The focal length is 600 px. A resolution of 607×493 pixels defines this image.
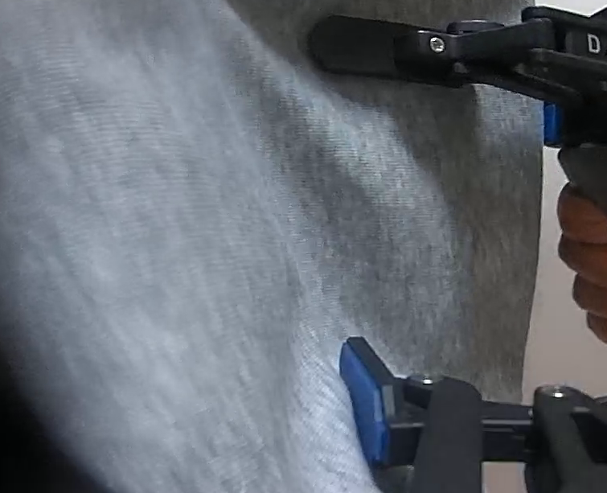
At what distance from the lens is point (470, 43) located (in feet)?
0.628

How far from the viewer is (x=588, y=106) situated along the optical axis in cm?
20.2

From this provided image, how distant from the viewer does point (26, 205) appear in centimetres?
8.4

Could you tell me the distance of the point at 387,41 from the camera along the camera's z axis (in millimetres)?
196

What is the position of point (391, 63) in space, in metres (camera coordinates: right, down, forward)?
(0.031, -0.062, 0.197)

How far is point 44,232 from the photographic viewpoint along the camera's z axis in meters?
0.084

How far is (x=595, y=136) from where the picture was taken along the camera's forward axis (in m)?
0.225

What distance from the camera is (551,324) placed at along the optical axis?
184.2 centimetres

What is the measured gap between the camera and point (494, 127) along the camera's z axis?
0.223 meters

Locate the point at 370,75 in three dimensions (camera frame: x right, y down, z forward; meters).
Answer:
(0.023, -0.057, 0.196)

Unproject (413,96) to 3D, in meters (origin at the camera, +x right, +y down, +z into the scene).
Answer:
(0.040, -0.053, 0.206)

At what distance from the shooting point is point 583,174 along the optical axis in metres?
0.236
